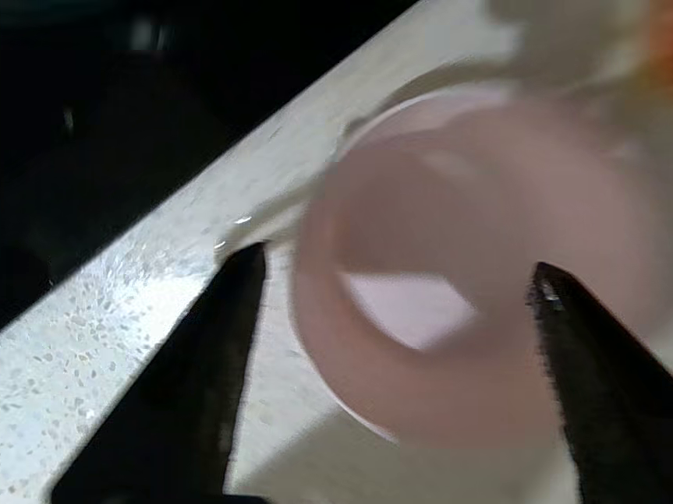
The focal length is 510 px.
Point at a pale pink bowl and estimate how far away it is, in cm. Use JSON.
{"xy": [479, 185], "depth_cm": 20.7}
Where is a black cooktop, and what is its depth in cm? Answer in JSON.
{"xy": [47, 107], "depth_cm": 19.6}
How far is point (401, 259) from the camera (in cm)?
21.4
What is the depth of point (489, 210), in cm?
20.8
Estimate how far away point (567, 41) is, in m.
0.20
